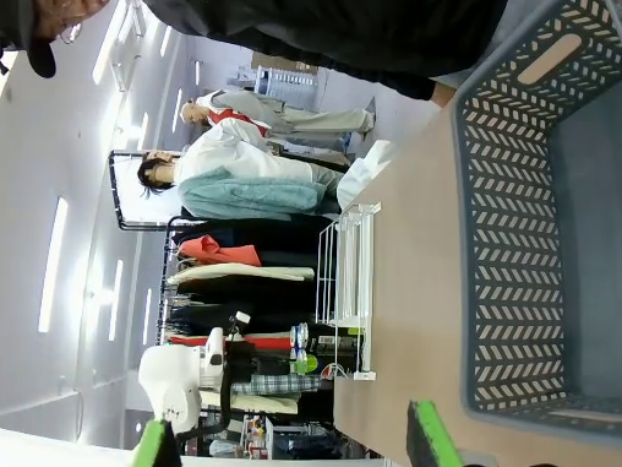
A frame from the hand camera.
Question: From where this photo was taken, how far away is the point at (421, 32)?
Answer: About 67.9 cm.

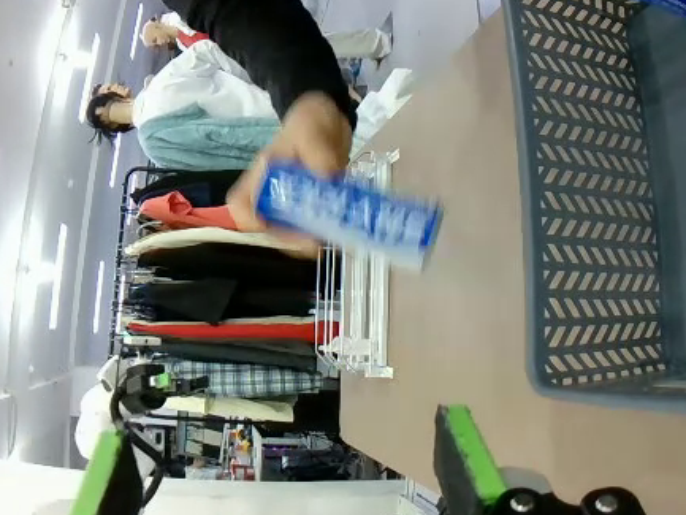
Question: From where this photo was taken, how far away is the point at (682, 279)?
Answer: About 39.7 cm.

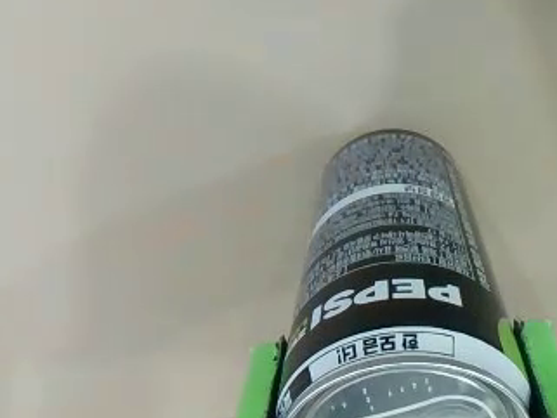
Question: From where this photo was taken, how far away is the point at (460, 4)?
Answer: About 22.0 cm.

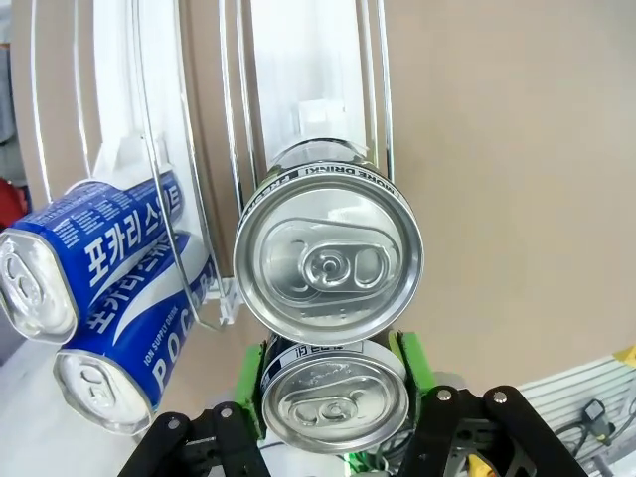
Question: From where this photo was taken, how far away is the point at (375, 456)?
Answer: About 48.9 cm.

